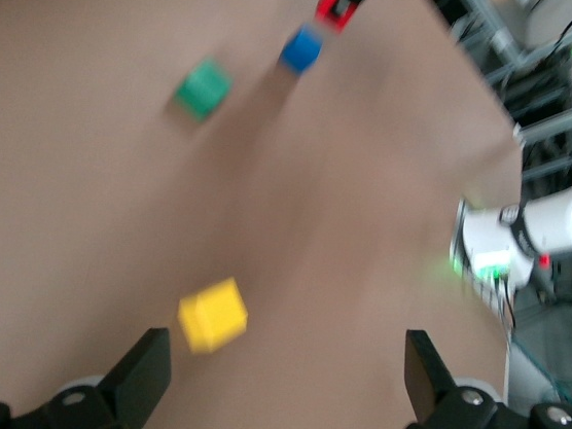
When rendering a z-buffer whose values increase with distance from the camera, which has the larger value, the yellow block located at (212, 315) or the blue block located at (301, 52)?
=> the blue block
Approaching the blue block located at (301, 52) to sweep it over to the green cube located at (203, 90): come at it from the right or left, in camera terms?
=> right
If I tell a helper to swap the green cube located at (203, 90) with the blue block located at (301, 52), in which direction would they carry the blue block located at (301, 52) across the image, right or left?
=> left
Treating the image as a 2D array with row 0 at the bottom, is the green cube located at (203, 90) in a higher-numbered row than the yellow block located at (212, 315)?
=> yes
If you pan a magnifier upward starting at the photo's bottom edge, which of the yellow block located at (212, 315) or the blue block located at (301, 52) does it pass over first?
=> the yellow block
